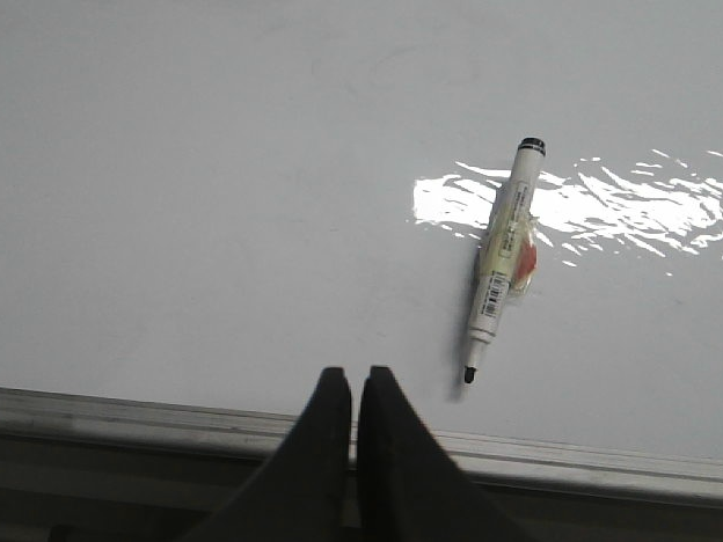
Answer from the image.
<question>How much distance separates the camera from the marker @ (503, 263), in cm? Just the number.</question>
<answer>30</answer>
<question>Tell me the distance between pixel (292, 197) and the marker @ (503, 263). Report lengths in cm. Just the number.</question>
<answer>13</answer>
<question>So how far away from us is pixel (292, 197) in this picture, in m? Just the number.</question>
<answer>0.33</answer>
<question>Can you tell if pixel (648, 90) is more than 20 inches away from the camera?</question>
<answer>Nope.</answer>
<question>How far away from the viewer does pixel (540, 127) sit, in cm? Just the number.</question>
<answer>35</answer>
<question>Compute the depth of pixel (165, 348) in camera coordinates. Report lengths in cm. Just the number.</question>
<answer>31</answer>
